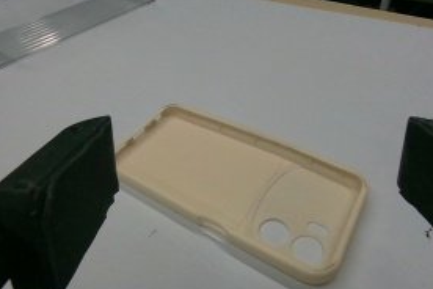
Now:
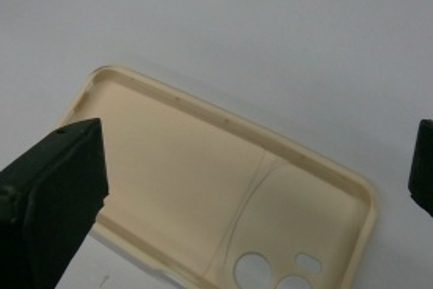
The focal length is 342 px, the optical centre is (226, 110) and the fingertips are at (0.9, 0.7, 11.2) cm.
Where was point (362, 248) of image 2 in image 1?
[359, 220]
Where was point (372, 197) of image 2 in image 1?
[363, 182]
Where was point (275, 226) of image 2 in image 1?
[291, 204]
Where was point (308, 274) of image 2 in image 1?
[317, 235]
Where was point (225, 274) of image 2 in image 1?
[252, 232]
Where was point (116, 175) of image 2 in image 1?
[173, 169]
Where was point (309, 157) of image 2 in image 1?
[317, 159]
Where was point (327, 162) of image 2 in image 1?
[329, 163]
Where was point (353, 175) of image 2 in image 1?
[350, 169]
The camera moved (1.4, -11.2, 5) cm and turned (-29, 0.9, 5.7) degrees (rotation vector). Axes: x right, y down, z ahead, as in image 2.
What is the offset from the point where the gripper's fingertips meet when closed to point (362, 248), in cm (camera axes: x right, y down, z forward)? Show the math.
Same point in image 1: (359, 220)
Lens distortion: small
Without the rotation = (359, 220) rotated by (29, -0.9, -5.7) degrees = (351, 29)
Parallax in y = 29 - 248 = -219 px
Pixels from centre = 29 - 110 = -81 px
Depth = (focal length * move down - pixels from centre * move ahead) / parallax = (342 * (-11.2) - (-81) * 5) / (-219) = (-3830.4 - (-405)) / (-219) = -3425.4 / (-219) = 15.6 cm
Right of the camera = (x - centre x) * depth / focal length = (362 - 226) * 15.6 / 342 = 6.2 cm
Down from the camera = (y - centre y) * depth / focal length = (248 - 110) * 15.6 / 342 = 6.3 cm
From the fingertips = (right, down, depth) - fingertips = (6.2, 6.3, 15.6) - (0.9, 0.7, 11.2) = (5.3, 5.6, 4.4) cm
Would closing now pinch that exact spot? no
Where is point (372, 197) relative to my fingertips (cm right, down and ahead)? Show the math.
Same point in image 1: (363, 182)
Lens distortion: small
Without the rotation = (363, 182) rotated by (29, -0.9, -5.7) degrees = (359, -9)
Parallax in y = -9 - 197 = -206 px
Pixels from centre = -9 - 110 = -119 px
Depth = (focal length * move down - pixels from centre * move ahead) / parallax = (342 * (-11.2) - (-119) * 5) / (-206) = (-3830.4 - (-595)) / (-206) = -3235.4 / (-206) = 15.7 cm
Right of the camera = (x - centre x) * depth / focal length = (372 - 226) * 15.7 / 342 = 6.7 cm
Down from the camera = (y - centre y) * depth / focal length = (197 - 110) * 15.7 / 342 = 4.0 cm
From the fingertips = (right, down, depth) - fingertips = (6.7, 4.0, 15.7) - (0.9, 0.7, 11.2) = (5.8, 3.3, 4.5) cm
Would closing now pinch that exact spot? no
